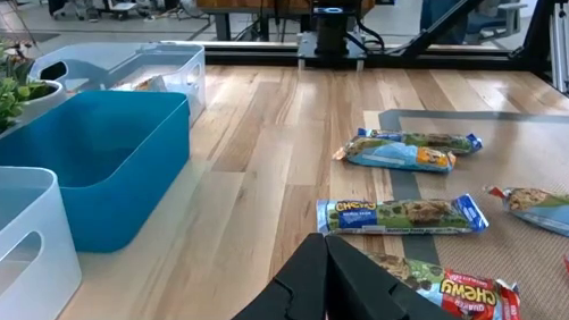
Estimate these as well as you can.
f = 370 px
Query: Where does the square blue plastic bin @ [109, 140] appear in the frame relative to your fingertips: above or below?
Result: above
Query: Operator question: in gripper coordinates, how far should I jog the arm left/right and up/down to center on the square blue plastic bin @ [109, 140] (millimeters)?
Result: left 229 and down 34
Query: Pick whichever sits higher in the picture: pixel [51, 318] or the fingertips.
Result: the fingertips
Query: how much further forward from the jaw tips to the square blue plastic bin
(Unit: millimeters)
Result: 324
